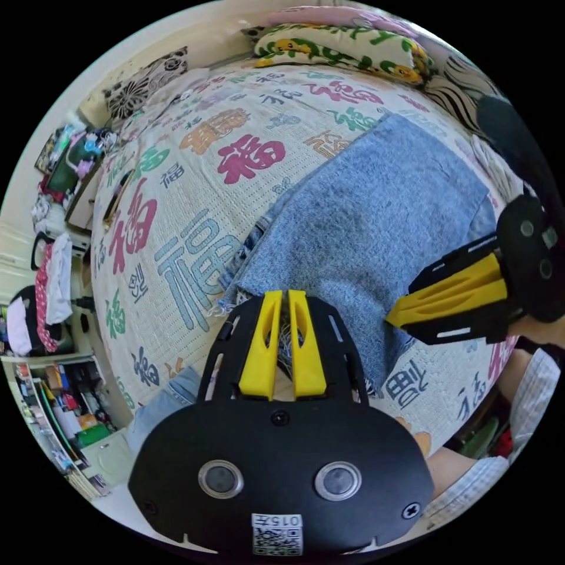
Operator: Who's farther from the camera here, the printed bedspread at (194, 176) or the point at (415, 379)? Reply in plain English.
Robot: Probably the printed bedspread at (194, 176).
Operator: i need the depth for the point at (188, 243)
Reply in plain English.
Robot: Roughly 23.1 cm.
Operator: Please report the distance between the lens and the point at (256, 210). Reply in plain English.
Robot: Close to 22.0 cm.
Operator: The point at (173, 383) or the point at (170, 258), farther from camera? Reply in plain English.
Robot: That would be the point at (170, 258).
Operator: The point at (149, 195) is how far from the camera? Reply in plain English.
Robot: Depth: 26.1 cm.
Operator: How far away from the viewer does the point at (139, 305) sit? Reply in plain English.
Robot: It's roughly 23.4 cm from the lens.
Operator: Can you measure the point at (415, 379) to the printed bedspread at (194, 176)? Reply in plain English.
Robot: About 50.6 cm.
